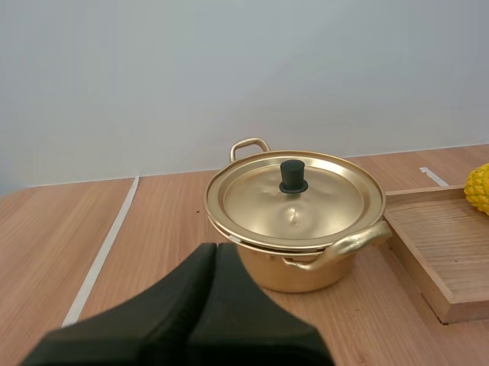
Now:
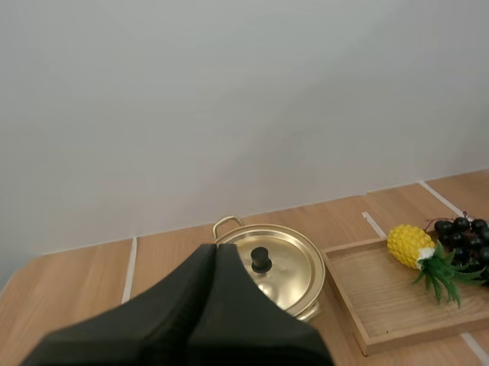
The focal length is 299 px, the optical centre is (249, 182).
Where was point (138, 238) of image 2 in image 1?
[141, 177]
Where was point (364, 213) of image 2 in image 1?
[422, 168]
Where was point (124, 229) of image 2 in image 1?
[125, 163]
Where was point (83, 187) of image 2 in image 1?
[81, 101]
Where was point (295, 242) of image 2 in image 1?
[341, 171]
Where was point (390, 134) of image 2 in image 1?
[464, 69]
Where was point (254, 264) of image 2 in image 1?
[283, 184]
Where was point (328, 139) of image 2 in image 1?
[383, 67]
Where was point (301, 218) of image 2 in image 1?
hidden
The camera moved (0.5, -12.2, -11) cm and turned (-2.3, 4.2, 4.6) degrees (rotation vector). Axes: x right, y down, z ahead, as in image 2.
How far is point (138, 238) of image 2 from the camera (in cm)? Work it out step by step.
Match in image 1: (141, 177)
Lens distortion: small
With the camera's turn undone = (141, 177) rotated by (2.3, -4.2, -4.6) degrees = (115, 175)
Parallax in y = 175 - 238 = -63 px
Pixels from centre = 175 - 182 = -7 px
Depth = (focal length * move down - pixels from centre * move ahead) / parallax = (299 * (-12.2) - (-7) * (-11)) / (-63) = (-3647.8 - 77) / (-63) = -3724.8 / (-63) = 59.1 cm
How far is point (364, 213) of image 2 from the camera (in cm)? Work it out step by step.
Match in image 1: (422, 168)
Lens distortion: small
With the camera's turn undone = (422, 168) rotated by (2.3, -4.2, -4.6) degrees = (392, 144)
Parallax in y = 144 - 213 = -69 px
Pixels from centre = 144 - 182 = -38 px
Depth = (focal length * move down - pixels from centre * move ahead) / parallax = (299 * (-12.2) - (-38) * (-11)) / (-69) = (-3647.8 - 418) / (-69) = -4065.8 / (-69) = 58.9 cm
